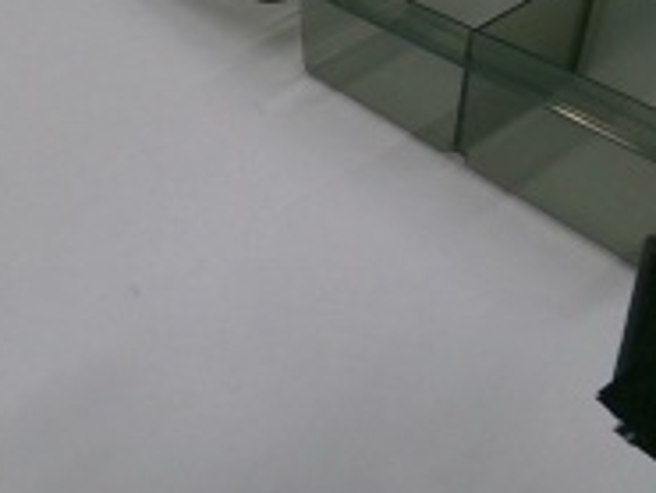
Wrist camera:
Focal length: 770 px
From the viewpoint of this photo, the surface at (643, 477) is 15.7 centimetres away.
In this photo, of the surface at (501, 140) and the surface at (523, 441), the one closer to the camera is the surface at (523, 441).
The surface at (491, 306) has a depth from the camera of 18.6 centimetres.
